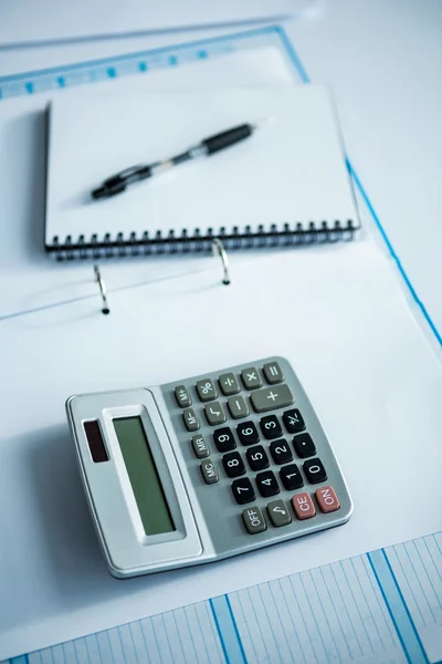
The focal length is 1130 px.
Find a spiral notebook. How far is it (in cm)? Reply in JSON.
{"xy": [202, 188], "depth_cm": 73.1}
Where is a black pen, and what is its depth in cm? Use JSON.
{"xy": [180, 158], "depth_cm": 74.1}
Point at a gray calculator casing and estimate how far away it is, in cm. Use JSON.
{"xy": [183, 479], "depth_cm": 61.0}
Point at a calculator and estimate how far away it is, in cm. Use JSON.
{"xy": [206, 468], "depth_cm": 61.1}
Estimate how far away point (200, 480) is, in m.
0.610
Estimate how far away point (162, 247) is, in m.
0.712
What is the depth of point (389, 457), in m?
0.638
